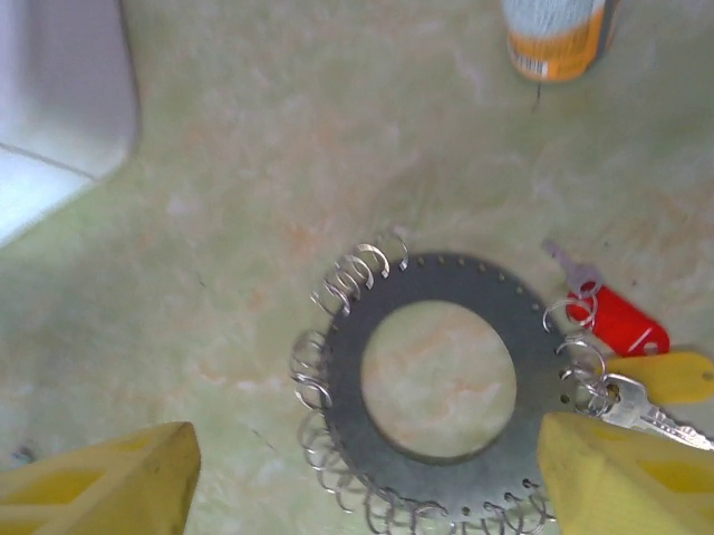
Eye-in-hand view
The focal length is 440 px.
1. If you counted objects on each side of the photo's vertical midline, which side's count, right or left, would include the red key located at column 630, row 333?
right
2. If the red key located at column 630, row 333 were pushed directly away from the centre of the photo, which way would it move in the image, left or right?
right
